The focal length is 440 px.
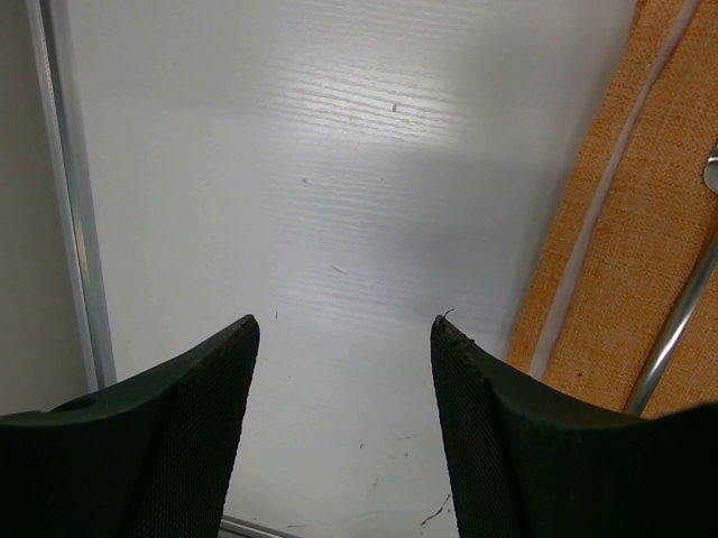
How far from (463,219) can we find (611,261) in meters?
0.076

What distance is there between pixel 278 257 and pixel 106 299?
0.147 meters

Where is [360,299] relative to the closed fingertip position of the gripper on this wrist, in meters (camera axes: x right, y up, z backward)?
(0.007, 0.000, -0.123)

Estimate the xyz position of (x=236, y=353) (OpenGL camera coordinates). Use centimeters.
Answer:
(-3.5, -2.3, -12.7)

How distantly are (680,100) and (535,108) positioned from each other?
58 millimetres

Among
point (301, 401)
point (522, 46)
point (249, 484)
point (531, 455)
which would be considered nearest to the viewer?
point (531, 455)

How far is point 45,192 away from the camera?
0.311m

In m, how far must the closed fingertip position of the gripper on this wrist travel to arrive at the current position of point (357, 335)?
0.135

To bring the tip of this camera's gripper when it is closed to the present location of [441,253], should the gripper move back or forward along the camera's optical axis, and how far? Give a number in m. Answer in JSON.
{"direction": "forward", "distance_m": 0.100}

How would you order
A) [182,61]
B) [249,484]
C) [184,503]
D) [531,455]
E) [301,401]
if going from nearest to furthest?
[531,455] → [184,503] → [182,61] → [301,401] → [249,484]

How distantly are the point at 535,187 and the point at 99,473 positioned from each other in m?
0.220

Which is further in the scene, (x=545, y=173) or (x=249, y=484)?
(x=249, y=484)

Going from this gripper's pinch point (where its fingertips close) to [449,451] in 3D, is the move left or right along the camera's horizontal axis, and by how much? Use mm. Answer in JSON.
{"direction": "right", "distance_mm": 30}

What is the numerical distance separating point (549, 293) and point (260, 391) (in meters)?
0.205

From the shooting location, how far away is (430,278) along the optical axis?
0.257m

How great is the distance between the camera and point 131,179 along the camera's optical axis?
11.05 inches

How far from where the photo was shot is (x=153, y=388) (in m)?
0.086

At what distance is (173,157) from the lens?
268mm

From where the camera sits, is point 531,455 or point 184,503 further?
point 184,503

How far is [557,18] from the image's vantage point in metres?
0.198

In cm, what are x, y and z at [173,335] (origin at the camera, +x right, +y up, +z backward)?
(-13.5, -4.5, -31.9)

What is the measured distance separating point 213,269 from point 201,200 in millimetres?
46

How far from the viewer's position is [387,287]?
265mm

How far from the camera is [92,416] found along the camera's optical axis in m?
0.067

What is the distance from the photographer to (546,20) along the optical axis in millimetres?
199

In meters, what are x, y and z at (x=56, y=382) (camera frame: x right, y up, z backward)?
(-0.252, -0.092, -0.364)

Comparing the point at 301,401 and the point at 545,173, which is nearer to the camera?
the point at 545,173
